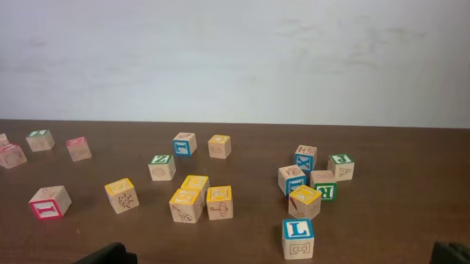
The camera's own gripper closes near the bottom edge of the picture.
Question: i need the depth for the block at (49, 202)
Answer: 0.361 m

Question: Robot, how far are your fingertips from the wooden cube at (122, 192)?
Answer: 0.339 m

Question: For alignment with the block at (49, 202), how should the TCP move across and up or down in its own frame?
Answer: left: 0.282 m, down: 0.133 m

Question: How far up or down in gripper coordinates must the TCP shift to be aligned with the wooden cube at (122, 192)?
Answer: down: 0.128 m

